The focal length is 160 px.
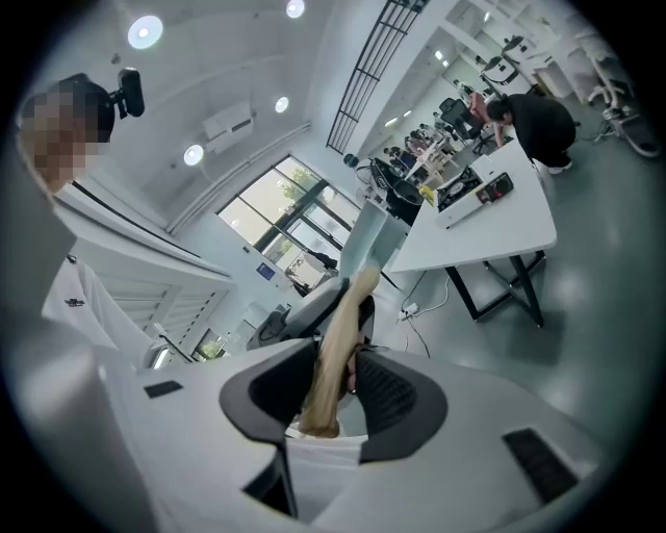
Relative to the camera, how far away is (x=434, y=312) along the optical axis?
1239mm

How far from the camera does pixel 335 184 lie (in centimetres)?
518.5

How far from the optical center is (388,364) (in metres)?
0.068

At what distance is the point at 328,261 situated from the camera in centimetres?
430.1

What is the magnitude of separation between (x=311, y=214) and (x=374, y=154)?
10.869 feet

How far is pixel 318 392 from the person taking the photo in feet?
0.271

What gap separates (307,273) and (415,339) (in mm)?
3497

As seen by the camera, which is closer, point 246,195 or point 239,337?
point 239,337

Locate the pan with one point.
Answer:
[369, 245]

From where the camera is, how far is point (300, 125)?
470.6 centimetres

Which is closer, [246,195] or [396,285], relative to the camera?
[396,285]

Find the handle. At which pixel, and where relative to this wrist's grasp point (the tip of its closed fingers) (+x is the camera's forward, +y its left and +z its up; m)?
(338, 349), offset (-0.010, -0.010, -0.005)

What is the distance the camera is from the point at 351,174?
534.5cm

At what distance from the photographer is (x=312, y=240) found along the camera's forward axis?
15.676ft

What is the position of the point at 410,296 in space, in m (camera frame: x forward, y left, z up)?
(1.685, -0.880, -0.385)

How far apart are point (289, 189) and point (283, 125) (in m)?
2.426

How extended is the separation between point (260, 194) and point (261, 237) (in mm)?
1536

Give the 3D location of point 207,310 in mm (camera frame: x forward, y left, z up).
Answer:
(3399, 3339, -1268)

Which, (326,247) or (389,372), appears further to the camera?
(326,247)
